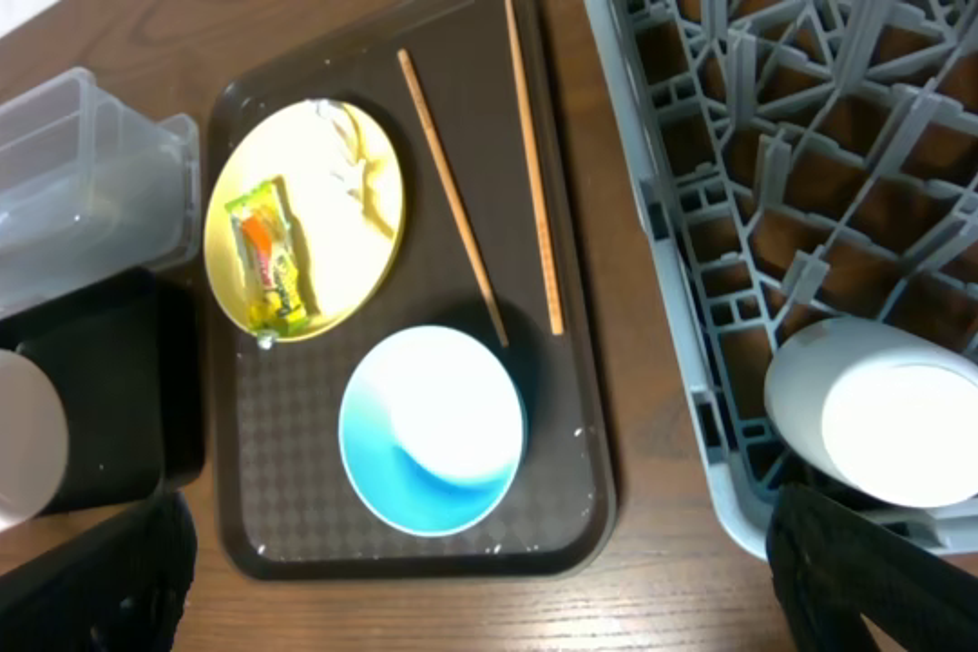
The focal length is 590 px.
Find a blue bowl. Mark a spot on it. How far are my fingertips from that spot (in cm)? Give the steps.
Where the fingertips would meet: pixel (467, 538), depth ~ 9.5 cm
Blue bowl: pixel (431, 422), depth ~ 38.2 cm
Forward = object depth - fingertip depth = 38.2 - 9.5 = 28.7 cm
Right of the fingertips ~ -2.4 cm
Down from the fingertips ~ 3.0 cm
Straight-line distance = sqrt(forward**2 + right**2 + down**2) = sqrt(28.7**2 + (-2.4)**2 + 3.0**2) = 29.0 cm
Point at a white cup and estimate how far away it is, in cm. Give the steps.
Pixel: (891, 413)
Edges: (855, 488), (922, 339)
Apparent size = sqrt((922 - 855)**2 + (488 - 339)**2) = 163 px
Actual size ~ 5.8 cm
Distance = focal length * actual size / apparent size = 590 * 5.8 / 163 = 21.0 cm
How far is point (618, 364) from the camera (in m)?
0.345
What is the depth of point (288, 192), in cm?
46.2
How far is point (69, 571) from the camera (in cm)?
7.0
